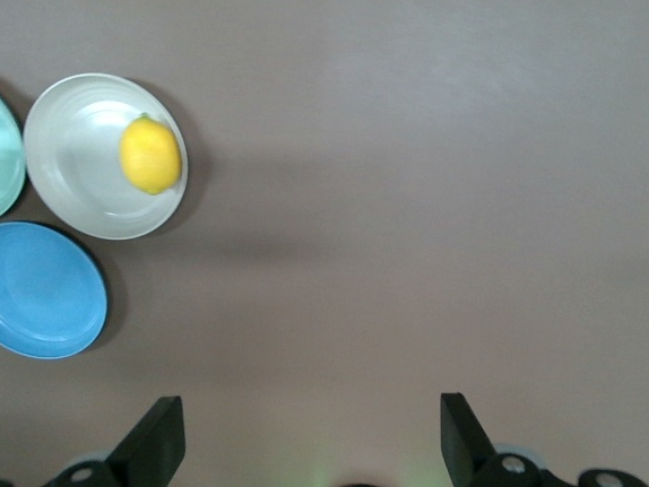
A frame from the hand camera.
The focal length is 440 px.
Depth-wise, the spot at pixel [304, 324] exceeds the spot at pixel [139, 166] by 112 mm.
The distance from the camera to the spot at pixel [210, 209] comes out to 565 mm.
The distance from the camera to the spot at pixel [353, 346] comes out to 604 mm.
